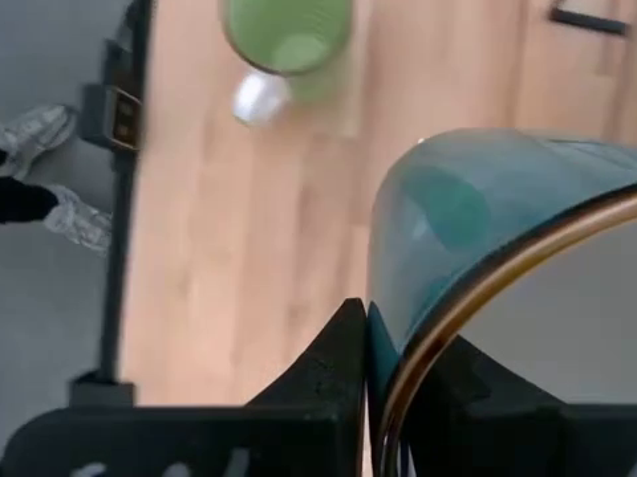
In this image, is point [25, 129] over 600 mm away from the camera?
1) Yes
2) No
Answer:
1
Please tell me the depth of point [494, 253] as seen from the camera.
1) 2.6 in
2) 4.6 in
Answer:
1
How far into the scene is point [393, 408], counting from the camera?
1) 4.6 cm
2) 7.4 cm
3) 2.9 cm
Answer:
2
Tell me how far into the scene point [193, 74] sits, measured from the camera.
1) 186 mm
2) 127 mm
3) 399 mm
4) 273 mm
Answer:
3
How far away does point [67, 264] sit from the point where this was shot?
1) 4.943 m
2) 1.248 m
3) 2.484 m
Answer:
2
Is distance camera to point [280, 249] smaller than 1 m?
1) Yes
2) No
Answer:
1
